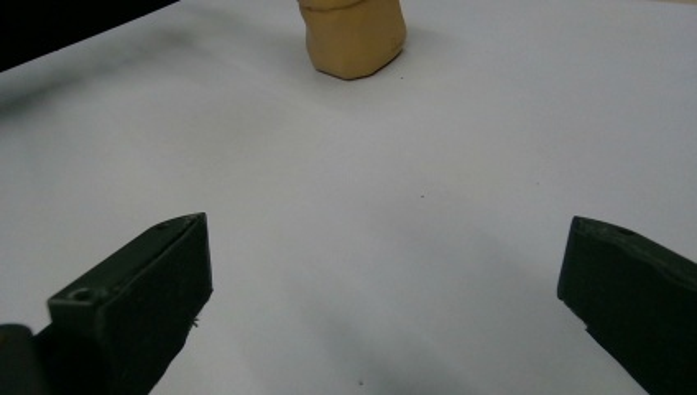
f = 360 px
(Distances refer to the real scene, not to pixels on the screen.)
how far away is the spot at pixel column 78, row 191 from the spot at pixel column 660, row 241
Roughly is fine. 35 cm
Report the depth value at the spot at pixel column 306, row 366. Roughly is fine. 15 cm
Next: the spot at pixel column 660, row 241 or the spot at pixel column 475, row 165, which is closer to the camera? the spot at pixel column 660, row 241
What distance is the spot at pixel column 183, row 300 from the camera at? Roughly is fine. 8 cm
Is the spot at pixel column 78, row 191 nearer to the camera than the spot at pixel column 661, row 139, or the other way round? the spot at pixel column 661, row 139
